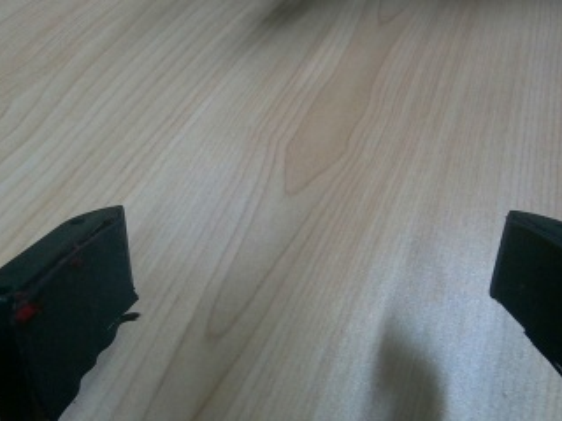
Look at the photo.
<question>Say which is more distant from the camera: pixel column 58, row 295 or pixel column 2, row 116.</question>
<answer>pixel column 2, row 116</answer>
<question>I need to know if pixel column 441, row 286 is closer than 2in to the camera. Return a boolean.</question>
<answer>false</answer>
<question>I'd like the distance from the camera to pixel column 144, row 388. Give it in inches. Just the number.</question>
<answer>4.1</answer>
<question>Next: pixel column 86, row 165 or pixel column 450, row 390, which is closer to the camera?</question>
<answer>pixel column 450, row 390</answer>
